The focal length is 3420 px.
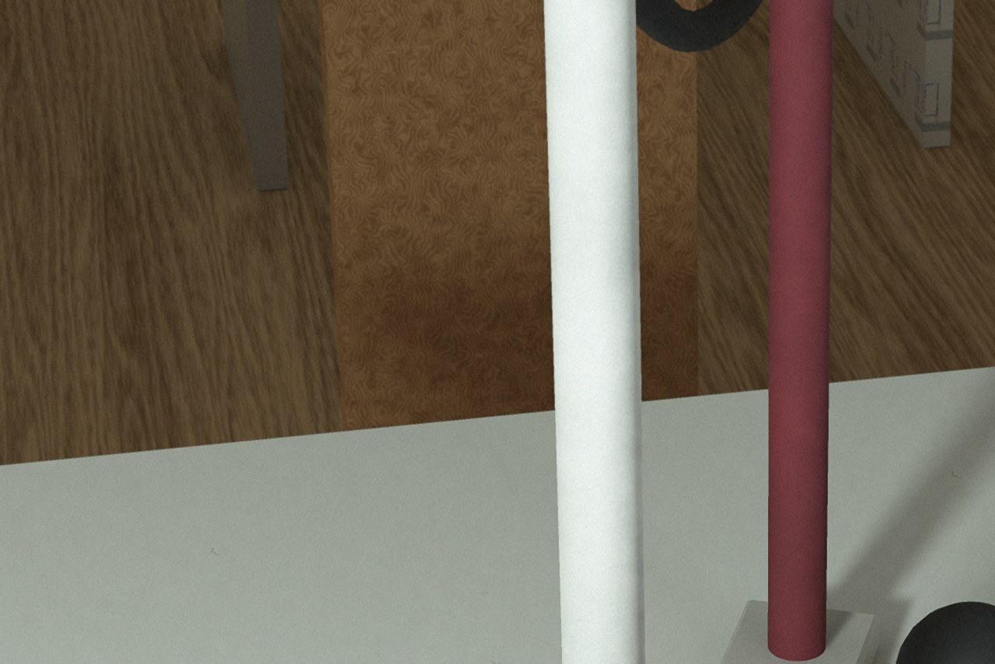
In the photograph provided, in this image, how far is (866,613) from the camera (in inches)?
52.67

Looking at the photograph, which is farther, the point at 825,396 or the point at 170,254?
the point at 170,254

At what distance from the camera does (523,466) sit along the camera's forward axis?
148.6cm

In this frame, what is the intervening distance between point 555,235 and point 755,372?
2.505m

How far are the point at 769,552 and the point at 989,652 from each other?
99 millimetres

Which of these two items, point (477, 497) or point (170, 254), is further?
point (170, 254)

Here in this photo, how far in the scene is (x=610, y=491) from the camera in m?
0.969

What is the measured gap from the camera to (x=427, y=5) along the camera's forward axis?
8.184ft

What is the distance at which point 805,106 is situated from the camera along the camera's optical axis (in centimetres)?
120.7

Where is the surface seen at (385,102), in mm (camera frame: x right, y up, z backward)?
(-83, 169, -2522)

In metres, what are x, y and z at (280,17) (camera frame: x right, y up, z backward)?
(-0.277, 0.401, -4.368)

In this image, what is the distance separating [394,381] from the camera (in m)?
2.624

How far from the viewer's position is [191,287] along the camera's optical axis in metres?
3.654

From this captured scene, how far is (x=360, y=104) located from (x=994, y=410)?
107.1 cm

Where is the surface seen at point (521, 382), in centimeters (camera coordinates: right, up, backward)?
(1.8, -3.9, -264.1)

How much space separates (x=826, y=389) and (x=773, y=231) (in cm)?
6.8

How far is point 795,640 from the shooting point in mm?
1304

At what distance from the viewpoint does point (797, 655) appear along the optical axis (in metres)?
1.307

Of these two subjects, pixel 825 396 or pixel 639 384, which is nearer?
pixel 639 384

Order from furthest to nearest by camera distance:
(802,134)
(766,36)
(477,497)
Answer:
(766,36) → (477,497) → (802,134)

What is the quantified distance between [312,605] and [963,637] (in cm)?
28.2

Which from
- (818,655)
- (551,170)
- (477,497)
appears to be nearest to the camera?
(551,170)

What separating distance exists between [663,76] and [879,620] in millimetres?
1247
